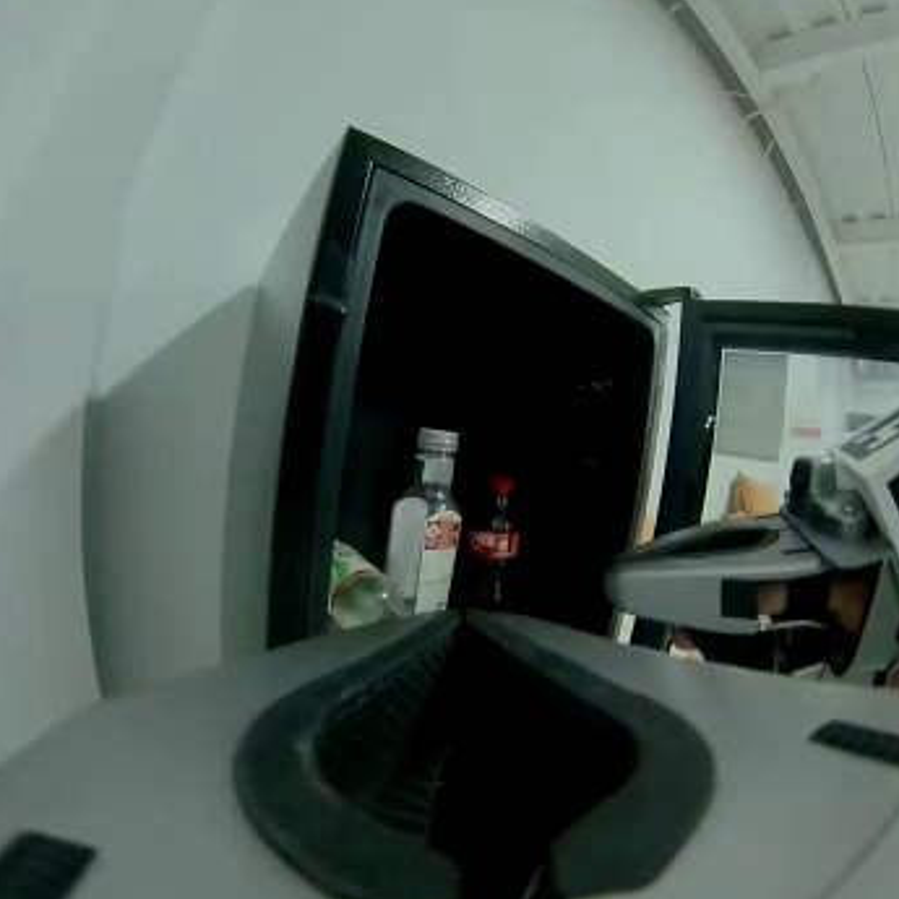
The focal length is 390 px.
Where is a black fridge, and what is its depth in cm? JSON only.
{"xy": [545, 415], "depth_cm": 45.3}
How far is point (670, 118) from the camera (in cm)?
106.2
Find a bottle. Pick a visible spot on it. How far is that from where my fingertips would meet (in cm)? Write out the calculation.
Where the fingertips would meet: at (480, 601), depth ~ 11.0 cm
Bottle: at (426, 527), depth ~ 36.3 cm
Ahead = object depth - fingertip depth = 36.3 - 11.0 = 25.3 cm
Right of the fingertips ~ -3.3 cm
Down from the fingertips ~ 4.8 cm
Distance = sqrt(ahead**2 + right**2 + down**2) = sqrt(25.3**2 + (-3.3)**2 + 4.8**2) = 26.0 cm
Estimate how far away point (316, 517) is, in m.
0.204
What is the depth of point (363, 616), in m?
0.345
